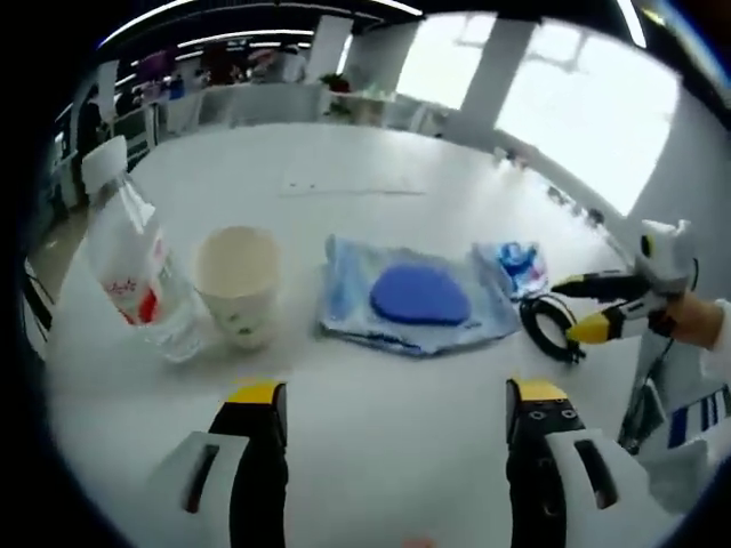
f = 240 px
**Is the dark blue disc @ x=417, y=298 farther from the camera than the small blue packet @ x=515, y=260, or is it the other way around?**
the small blue packet

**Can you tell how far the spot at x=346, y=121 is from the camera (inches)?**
around 119.1 in

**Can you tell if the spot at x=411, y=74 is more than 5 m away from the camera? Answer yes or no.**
no

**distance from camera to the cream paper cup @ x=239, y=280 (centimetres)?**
around 14.6 cm

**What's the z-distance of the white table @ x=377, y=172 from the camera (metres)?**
around 0.496 m

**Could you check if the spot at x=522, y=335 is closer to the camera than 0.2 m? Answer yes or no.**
no

